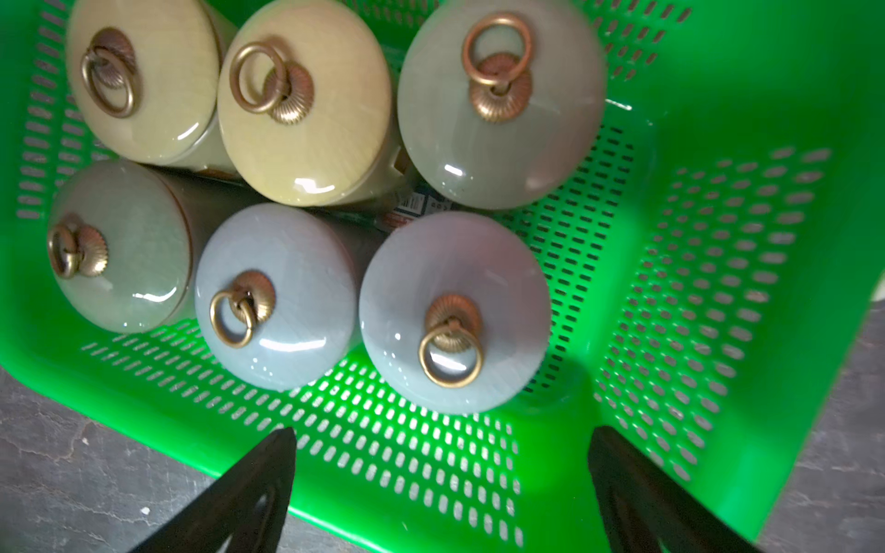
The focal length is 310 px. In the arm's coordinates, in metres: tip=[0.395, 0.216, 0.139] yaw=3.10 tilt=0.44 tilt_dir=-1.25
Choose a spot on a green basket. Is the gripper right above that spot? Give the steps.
Green basket: pixel (708, 238)
Spot straight below the gripper: (452, 399)
Offset right in the picture ~ 0.114 m
Offset up in the picture ~ 0.063 m
Picture right, in the arm's axes = (cos(yaw), sin(yaw)) = (cos(3.10), sin(3.10)) = (-0.999, 0.042)
Picture up, in the arm's axes = (-sin(yaw), cos(yaw)) = (-0.042, -0.999)
Move = offset right * picture right + offset up * picture up = 0.114 * (-0.999, 0.042) + 0.063 * (-0.042, -0.999) = (-0.117, -0.058) m
New position = tip + move = (0.395, 0.216) + (-0.117, -0.058) = (0.278, 0.158) m
Distance to move = sqrt((-0.117)**2 + (-0.058)**2) = 0.131 m
Lined up (within 0.02 m)? 0.131 >= 0.02, so no
